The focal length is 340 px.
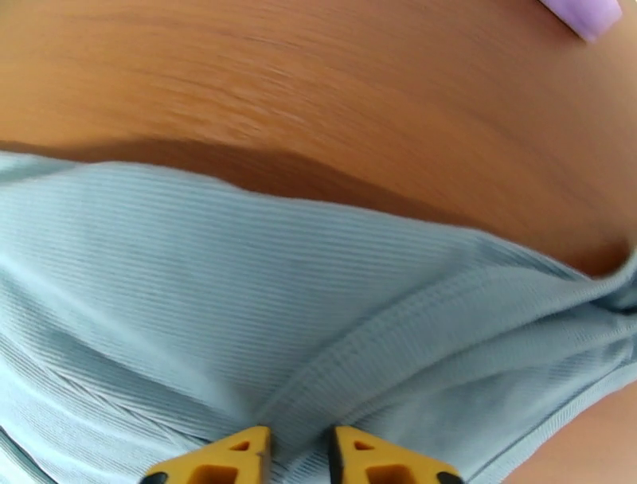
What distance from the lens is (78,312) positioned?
7.9 cm

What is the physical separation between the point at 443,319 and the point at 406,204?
0.033 metres

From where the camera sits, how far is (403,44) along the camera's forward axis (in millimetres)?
82

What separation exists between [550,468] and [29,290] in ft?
0.779

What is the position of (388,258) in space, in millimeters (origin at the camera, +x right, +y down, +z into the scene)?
(19, -1, 82)

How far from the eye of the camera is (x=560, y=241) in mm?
93

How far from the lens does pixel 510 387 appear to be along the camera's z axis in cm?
9.2

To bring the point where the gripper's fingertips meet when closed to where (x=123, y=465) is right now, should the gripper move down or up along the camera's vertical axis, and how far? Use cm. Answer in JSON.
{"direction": "down", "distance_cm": 2.5}

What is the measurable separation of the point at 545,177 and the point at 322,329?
91 millimetres

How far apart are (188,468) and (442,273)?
80 millimetres

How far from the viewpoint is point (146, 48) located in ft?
0.262

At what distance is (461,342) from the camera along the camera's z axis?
0.084 m

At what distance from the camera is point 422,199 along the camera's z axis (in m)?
0.090

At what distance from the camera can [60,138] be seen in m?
0.083

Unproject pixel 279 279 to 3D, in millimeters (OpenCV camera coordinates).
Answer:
(-7, 4, 81)

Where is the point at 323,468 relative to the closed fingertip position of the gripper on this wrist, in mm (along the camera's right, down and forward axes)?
(2, 15, 1)

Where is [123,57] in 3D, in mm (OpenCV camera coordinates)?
(-62, -68, 80)

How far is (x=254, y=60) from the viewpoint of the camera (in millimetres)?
82

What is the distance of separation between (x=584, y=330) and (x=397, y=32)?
0.122 meters

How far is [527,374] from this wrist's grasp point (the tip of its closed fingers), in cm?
7.3

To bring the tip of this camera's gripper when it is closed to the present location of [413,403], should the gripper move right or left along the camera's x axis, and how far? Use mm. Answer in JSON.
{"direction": "right", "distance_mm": 28}

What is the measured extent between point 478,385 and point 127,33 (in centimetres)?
16.6
